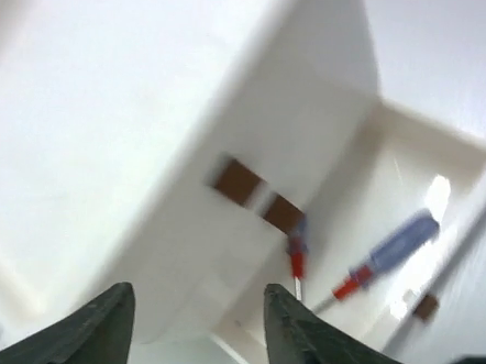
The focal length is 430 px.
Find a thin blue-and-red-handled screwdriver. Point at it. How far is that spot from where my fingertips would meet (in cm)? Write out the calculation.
Where the fingertips would meet: at (196, 292), depth ≈ 14.9 cm
Thin blue-and-red-handled screwdriver: at (421, 228), depth ≈ 36.2 cm
Ahead = object depth − fingertip depth = 36.2 − 14.9 = 21.3 cm
Right of the fingertips ≈ 18.3 cm
Down from the fingertips ≈ -3.0 cm
Distance = √(ahead² + right² + down²) = √(21.3² + 18.3² + (-3.0)²) = 28.2 cm
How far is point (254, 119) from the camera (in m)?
0.22
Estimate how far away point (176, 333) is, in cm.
31.8
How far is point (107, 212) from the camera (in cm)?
21.6
